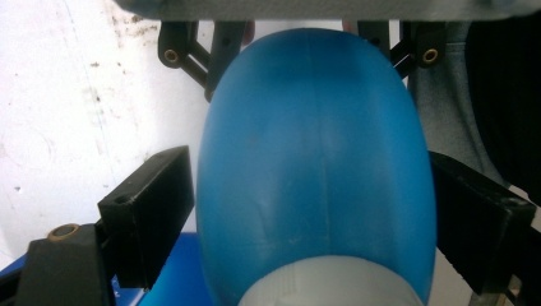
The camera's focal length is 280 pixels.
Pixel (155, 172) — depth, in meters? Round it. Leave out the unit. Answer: 0.08
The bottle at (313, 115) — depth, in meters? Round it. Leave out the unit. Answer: 0.06
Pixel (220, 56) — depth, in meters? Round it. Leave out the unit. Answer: 0.11
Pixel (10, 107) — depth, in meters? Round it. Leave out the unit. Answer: 0.27
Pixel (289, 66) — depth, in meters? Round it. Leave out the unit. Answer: 0.07
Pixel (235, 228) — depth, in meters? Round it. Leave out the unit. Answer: 0.06
